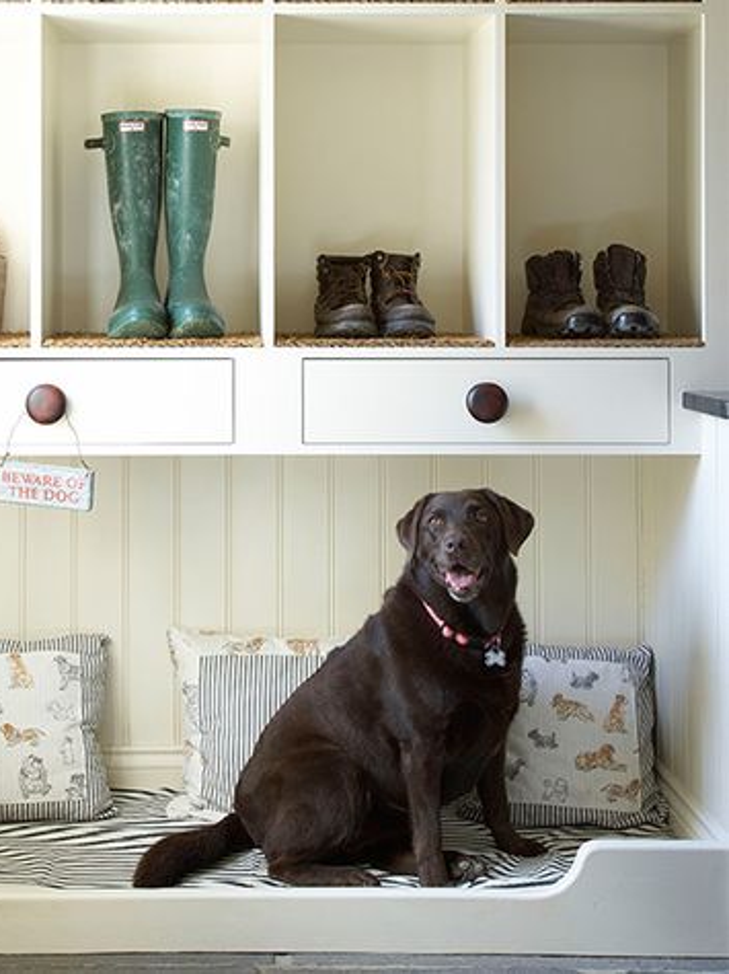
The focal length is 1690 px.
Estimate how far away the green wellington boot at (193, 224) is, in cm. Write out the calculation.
Edges: (196, 108), (196, 338)
True size ≈ 36.7 cm
Size in pixels = 338 - 108 = 230 px
Depth = focal length * true size / size in pixels = 1690 * 36.7 / 230 = 269.7 cm
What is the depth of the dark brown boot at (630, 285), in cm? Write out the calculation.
Edges: (615, 243), (632, 338)
True size ≈ 15.9 cm
Size in pixels = sqrt((632 - 615)^2 + (338 - 243)^2) = 97 px
Depth = focal length * true size / size in pixels = 1690 * 15.9 / 97 = 277.0 cm
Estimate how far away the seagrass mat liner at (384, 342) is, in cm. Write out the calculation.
Edges: (276, 340), (491, 340)
True size ≈ 33.4 cm
Size in pixels = 491 - 276 = 215 px
Depth = focal length * true size / size in pixels = 1690 * 33.4 / 215 = 262.5 cm
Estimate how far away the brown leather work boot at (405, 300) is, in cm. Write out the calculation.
Edges: (389, 252), (408, 338)
True size ≈ 14.3 cm
Size in pixels = sqrt((408 - 389)^2 + (338 - 252)^2) = 88 px
Depth = focal length * true size / size in pixels = 1690 * 14.3 / 88 = 274.6 cm
